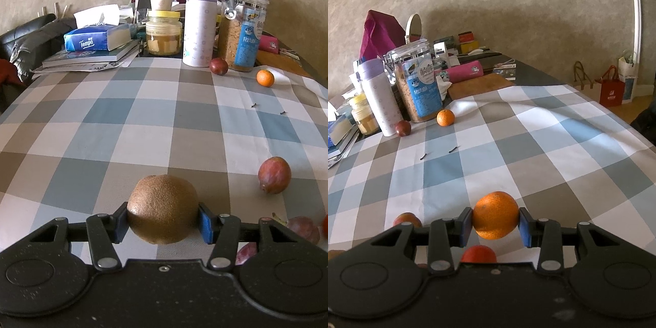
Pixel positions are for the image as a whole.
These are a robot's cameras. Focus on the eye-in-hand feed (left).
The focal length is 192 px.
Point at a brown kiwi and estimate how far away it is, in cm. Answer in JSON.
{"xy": [163, 208], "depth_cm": 11.9}
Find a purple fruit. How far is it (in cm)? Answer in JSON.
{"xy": [303, 229], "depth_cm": 12.2}
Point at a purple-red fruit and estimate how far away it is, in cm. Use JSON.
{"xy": [274, 175], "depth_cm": 16.1}
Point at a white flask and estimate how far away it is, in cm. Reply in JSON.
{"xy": [199, 32], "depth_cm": 31.2}
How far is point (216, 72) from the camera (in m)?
0.34
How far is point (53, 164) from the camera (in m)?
0.20
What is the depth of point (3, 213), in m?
0.15
